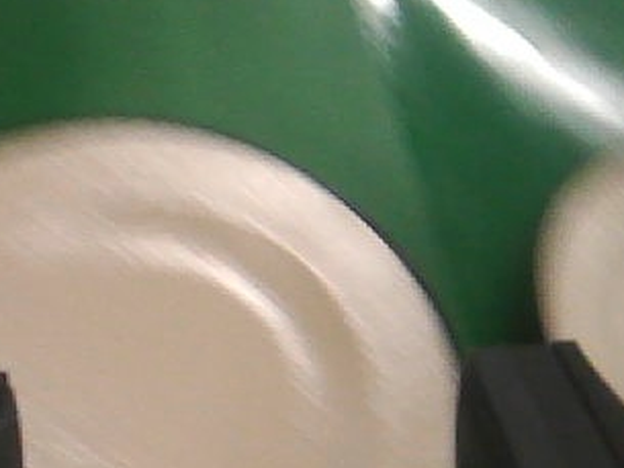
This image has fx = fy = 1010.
Depth estimate for the surface at <15, 54>, please.
a. 0.437 m
b. 0.614 m
-> a. 0.437 m
Which has the larger depth value, the surface at <318, 39> or the surface at <344, 225>?
a. the surface at <318, 39>
b. the surface at <344, 225>
-> a. the surface at <318, 39>
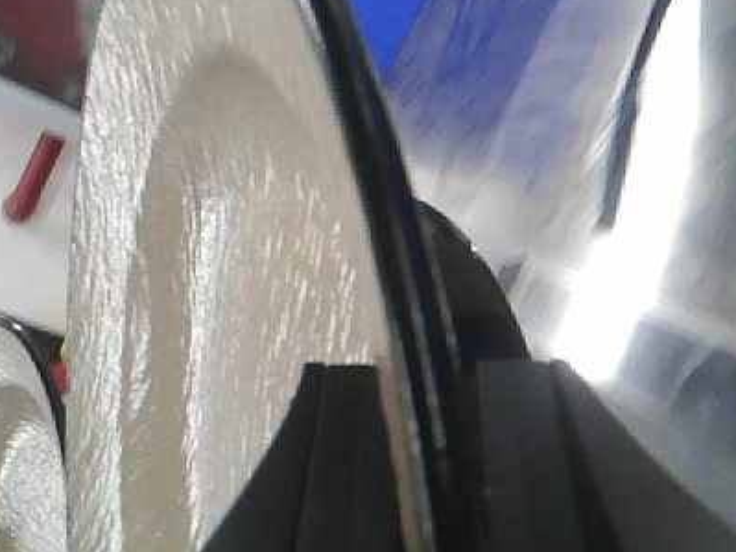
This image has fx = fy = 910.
Depth estimate for the surface at <296, 246>, please.
a. 0.173 m
b. 0.107 m
c. 0.041 m
d. 0.066 m
-> a. 0.173 m
Which has the larger depth value, the surface at <130, 43> or the surface at <511, 449>?
a. the surface at <511, 449>
b. the surface at <130, 43>
-> b. the surface at <130, 43>
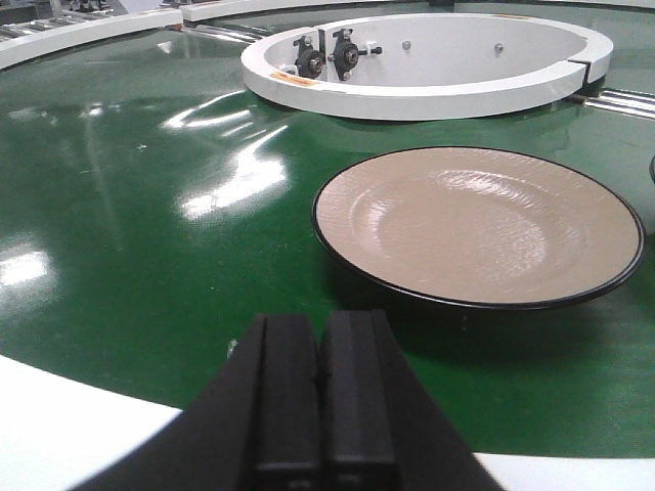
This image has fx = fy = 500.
Depth estimate for the surface at <463, 110>, please.
a. 1.200 m
b. 0.634 m
-> b. 0.634 m
Which has the larger depth value, the surface at <416, 155> or the surface at <274, 383>?
a. the surface at <416, 155>
b. the surface at <274, 383>
-> a. the surface at <416, 155>
